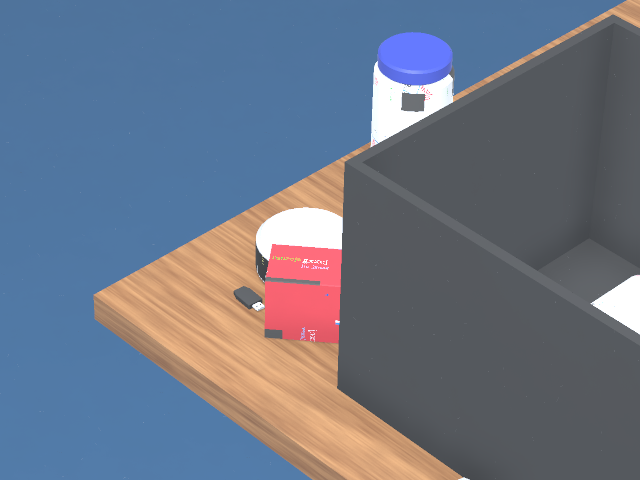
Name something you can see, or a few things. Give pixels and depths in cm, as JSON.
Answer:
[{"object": "plug", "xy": [249, 298], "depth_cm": 186.8}]

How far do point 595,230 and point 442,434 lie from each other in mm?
307

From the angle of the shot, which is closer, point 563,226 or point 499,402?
point 499,402

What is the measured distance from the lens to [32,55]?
3.70m

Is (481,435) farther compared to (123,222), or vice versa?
(123,222)

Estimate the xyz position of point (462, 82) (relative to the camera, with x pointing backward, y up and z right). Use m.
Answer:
(-3.665, 0.254, 0.230)

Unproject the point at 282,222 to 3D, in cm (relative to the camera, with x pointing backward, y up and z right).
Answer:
(-190.0, 1.5, -3.1)

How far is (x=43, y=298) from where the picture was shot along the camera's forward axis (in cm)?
321.2

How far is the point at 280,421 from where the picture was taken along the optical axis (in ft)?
5.77

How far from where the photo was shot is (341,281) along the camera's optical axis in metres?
1.72

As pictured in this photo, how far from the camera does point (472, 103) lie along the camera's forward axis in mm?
1721

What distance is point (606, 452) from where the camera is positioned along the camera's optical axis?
157.2cm

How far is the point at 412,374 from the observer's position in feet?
5.59

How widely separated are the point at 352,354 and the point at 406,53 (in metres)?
0.30

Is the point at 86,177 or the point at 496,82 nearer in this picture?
the point at 496,82

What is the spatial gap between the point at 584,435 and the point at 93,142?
202.4cm

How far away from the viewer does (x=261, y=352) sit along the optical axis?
1.82 meters

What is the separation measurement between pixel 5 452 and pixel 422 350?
1.38 m
